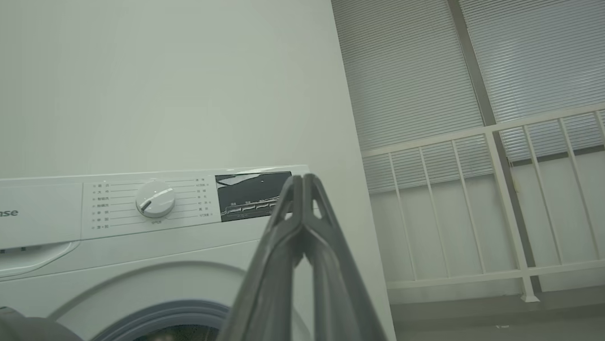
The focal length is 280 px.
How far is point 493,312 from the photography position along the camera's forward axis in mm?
1513

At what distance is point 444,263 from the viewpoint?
1.759 meters

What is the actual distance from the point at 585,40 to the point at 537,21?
27.8 cm

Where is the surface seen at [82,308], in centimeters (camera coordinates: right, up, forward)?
(-30.3, -19.1, 37.7)

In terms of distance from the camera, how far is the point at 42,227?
1.198 feet

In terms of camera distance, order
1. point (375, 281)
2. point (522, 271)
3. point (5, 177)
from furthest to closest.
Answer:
point (522, 271) > point (375, 281) > point (5, 177)

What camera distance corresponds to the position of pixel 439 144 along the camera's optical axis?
172.8 cm

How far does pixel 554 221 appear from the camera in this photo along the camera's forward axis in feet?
5.068

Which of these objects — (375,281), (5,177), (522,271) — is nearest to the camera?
(5,177)

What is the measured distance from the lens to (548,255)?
1573 millimetres

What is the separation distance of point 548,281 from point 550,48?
1.374 meters

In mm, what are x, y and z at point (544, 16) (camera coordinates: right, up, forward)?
(1417, 901, 1501)

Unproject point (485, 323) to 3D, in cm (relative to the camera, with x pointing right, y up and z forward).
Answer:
(97.4, -81.3, 142.4)

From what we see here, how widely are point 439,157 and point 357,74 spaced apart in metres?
0.768

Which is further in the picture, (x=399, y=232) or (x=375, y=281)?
(x=399, y=232)

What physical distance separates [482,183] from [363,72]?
105.0cm

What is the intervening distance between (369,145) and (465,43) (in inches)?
33.64

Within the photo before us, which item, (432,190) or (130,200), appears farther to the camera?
(432,190)

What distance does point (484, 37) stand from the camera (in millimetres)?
1614

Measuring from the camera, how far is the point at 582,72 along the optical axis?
144.8 cm

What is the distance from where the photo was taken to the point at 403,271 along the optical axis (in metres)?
1.812

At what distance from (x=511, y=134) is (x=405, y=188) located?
699mm
